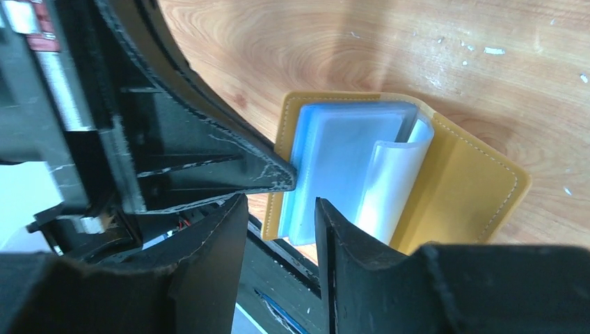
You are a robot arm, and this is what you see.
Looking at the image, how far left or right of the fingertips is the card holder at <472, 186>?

10.6 cm to the right, roughly.

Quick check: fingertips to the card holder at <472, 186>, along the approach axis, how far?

Around 1.5 cm to go.

